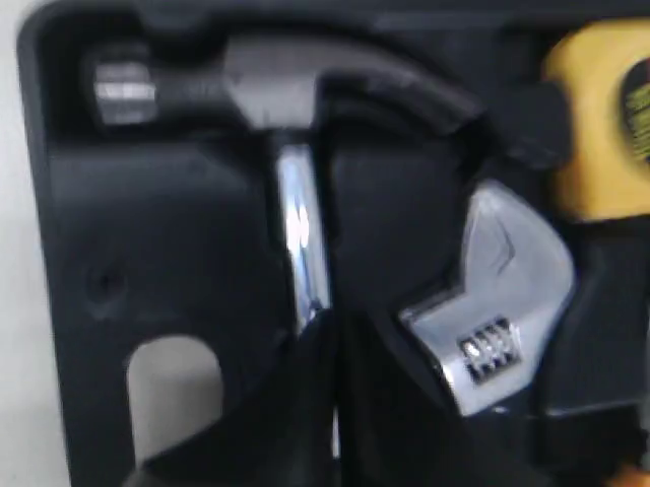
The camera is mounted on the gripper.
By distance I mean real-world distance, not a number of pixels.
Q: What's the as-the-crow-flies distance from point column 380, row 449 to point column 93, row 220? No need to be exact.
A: Looks like 4 inches.
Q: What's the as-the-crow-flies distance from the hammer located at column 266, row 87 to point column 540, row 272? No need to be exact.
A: Looks like 4 inches.
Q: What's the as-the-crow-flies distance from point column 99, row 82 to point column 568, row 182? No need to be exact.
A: Looks like 5 inches.
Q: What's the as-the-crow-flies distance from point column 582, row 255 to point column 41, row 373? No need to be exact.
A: Looks like 6 inches.
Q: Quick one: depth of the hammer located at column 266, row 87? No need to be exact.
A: The depth is 5 inches.
